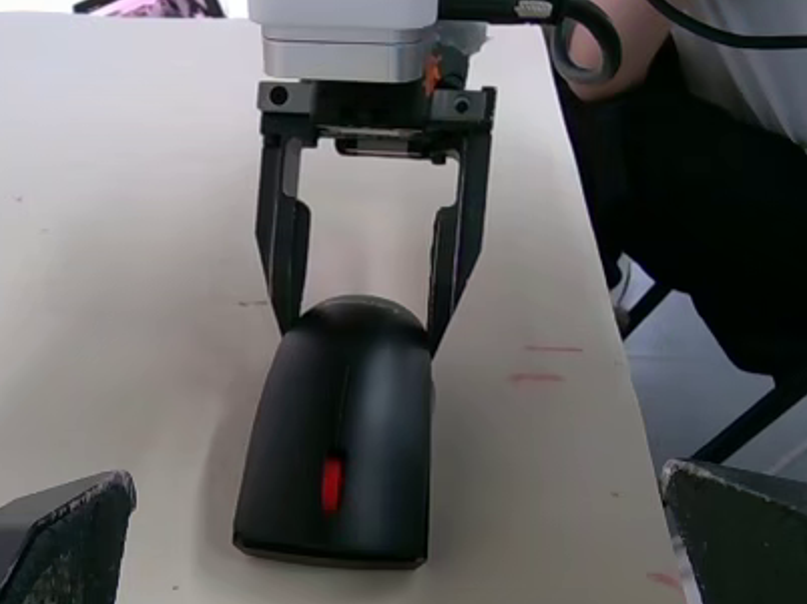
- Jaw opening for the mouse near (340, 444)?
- About 0.056m across.
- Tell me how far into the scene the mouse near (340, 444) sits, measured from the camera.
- 0.244m.
